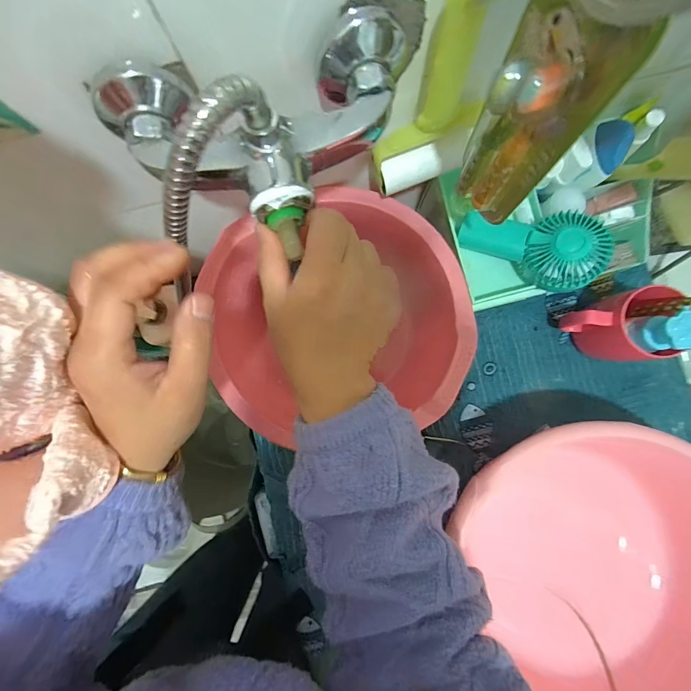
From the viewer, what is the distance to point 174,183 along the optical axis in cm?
17.8

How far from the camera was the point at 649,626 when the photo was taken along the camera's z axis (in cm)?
42.0

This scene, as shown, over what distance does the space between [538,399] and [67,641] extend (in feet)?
1.71

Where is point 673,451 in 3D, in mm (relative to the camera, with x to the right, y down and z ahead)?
(355, 115, 381)

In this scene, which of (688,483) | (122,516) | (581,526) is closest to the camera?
(122,516)

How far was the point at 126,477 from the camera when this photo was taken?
0.671 feet

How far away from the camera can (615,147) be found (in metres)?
0.35

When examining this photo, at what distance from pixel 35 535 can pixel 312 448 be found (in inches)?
5.28

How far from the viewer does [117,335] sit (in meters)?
0.17

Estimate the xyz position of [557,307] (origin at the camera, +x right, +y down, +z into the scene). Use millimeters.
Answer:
(295, -53, 490)

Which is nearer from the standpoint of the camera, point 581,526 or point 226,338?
point 226,338

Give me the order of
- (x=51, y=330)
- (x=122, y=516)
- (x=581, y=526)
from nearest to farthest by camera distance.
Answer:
(x=51, y=330), (x=122, y=516), (x=581, y=526)

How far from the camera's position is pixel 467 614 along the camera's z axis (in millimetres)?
228

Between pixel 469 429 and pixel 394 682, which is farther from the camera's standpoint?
pixel 469 429

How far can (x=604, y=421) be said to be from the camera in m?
0.45

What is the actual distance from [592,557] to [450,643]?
1.382 ft

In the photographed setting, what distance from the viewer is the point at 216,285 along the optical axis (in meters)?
0.38

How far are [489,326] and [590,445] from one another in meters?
0.21

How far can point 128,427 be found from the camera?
0.19 m

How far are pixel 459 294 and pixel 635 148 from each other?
257mm

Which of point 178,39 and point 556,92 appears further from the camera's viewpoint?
point 178,39

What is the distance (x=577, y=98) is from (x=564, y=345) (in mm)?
391

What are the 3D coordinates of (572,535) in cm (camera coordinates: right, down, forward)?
(33.9, 28.5, 52.7)
